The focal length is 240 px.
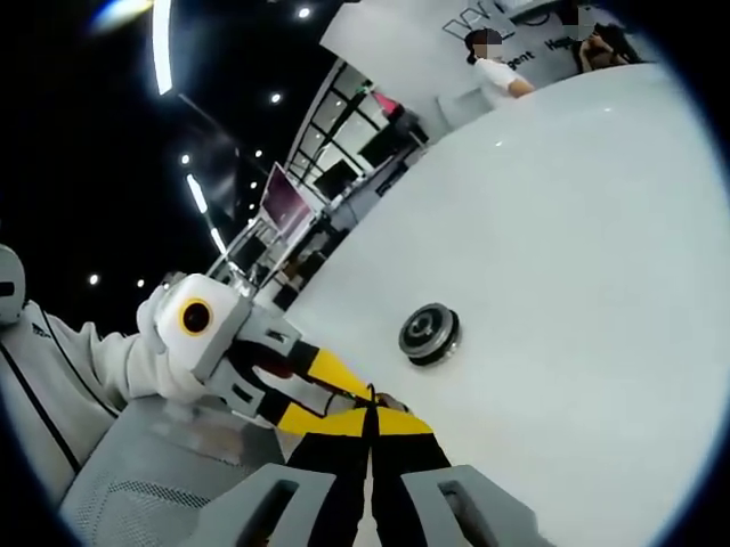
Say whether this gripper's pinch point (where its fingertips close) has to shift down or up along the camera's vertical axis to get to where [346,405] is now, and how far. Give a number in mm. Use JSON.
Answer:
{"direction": "down", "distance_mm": 35}

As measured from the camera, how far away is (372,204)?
208.6cm

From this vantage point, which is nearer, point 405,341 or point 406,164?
point 405,341

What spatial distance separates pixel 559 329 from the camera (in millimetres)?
96

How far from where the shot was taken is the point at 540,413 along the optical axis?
7.7 cm

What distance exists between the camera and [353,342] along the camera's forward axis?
25.0 cm

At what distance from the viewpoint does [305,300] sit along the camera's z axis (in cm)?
55.5

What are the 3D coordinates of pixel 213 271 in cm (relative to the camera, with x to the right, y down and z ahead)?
(-310.3, -35.9, 412.8)

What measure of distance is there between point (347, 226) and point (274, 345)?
2.351 metres

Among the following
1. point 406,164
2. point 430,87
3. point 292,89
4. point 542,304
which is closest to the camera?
point 542,304

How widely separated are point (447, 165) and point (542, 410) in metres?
0.555

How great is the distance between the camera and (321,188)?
95.31 inches

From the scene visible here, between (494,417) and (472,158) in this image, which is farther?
(472,158)

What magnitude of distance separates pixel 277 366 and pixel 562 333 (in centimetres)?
20.4

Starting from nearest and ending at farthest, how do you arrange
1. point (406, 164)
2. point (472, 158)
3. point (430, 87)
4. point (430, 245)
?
point (430, 245), point (472, 158), point (430, 87), point (406, 164)

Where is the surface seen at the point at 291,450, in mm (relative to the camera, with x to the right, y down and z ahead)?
(-73, 154, 184)

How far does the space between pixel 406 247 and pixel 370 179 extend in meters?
1.901

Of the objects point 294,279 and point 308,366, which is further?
point 294,279

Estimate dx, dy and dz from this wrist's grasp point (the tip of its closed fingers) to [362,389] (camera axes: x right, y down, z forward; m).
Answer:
(-0.008, -0.002, 0.010)

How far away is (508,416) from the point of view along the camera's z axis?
0.291ft

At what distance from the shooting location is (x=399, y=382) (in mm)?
161

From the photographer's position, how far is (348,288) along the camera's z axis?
1.255ft

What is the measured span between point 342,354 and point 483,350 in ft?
0.513

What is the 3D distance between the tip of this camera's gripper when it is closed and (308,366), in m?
0.049

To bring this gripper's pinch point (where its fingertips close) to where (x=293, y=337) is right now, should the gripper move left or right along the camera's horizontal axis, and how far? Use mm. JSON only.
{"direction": "left", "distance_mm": 57}

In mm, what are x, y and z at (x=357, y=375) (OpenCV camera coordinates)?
(-9, 76, 203)

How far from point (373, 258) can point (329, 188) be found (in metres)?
2.326
